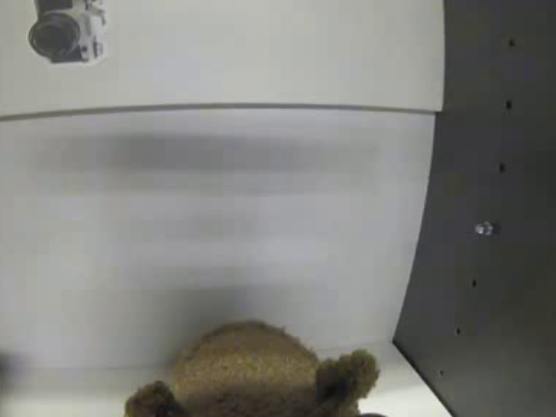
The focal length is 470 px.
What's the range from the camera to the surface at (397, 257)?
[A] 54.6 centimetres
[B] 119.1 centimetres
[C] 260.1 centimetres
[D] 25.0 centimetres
D

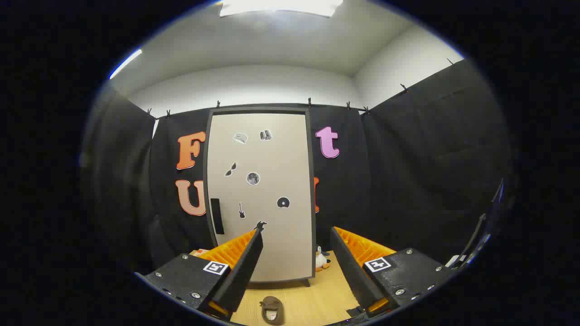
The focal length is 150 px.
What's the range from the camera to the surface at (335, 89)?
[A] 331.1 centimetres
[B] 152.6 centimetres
B

